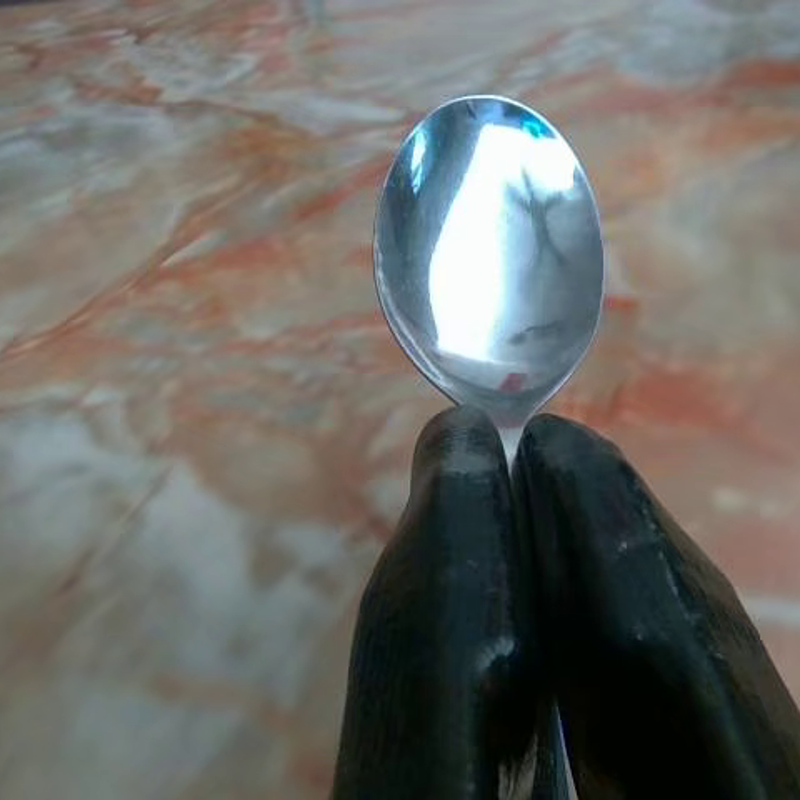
The distance between the lens and the metal spoon is 4.6 inches.
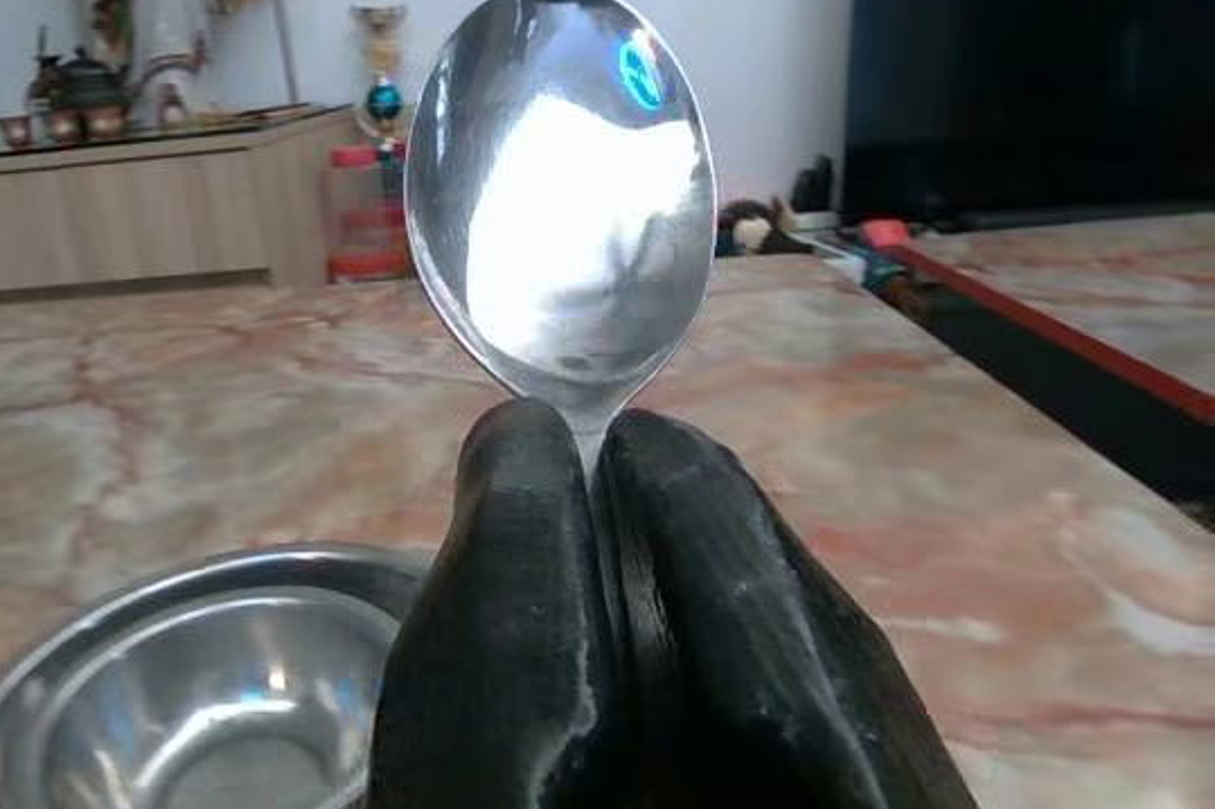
The distance between the lens and the spoon is 4.7 inches.
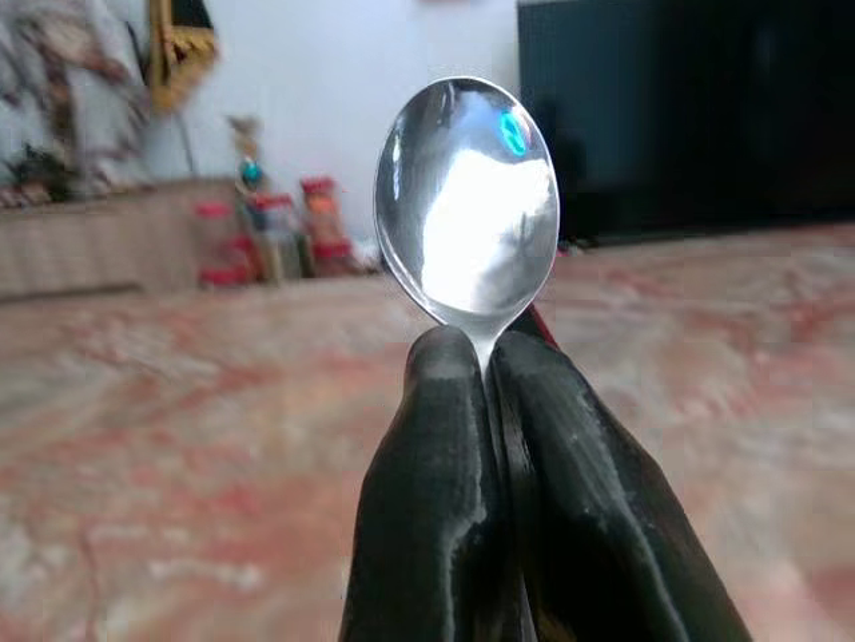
The distance between the lens and the spoon is 4.6 inches.
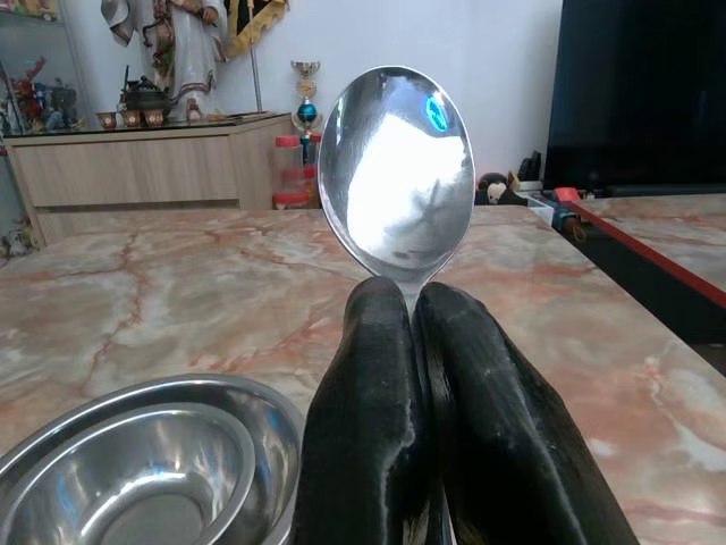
The distance between the lens and the steel bowl is 9.8 inches.
